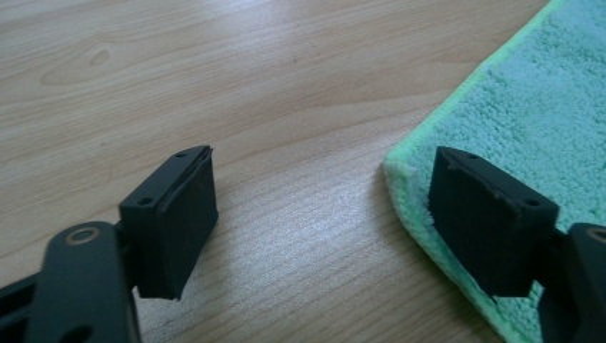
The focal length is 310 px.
Point to the cloth. Don't guess: give 'can't see it' if it isn't shown. Answer: <528, 107>
